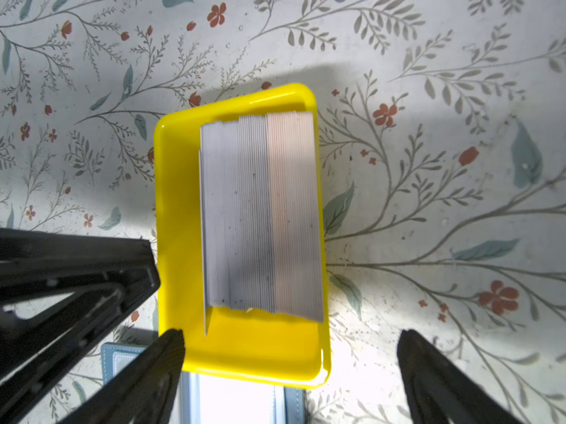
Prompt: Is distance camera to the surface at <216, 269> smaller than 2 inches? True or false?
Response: false

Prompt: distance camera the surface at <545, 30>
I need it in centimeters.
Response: 11.0 centimeters

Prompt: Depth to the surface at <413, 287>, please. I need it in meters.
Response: 0.128 meters

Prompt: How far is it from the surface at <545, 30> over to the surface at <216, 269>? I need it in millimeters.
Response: 194 millimeters

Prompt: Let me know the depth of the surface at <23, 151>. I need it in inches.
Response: 10.0 inches

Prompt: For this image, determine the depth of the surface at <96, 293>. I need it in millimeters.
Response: 109 millimeters

